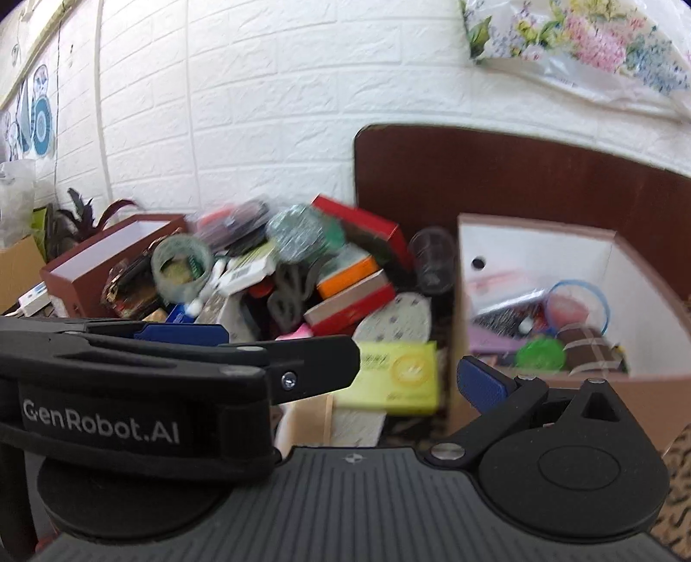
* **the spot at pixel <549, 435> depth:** 5 cm
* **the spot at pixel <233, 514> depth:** 4 cm
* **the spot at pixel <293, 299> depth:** 35 cm
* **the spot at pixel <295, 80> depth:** 43 cm
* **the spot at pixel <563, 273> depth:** 42 cm
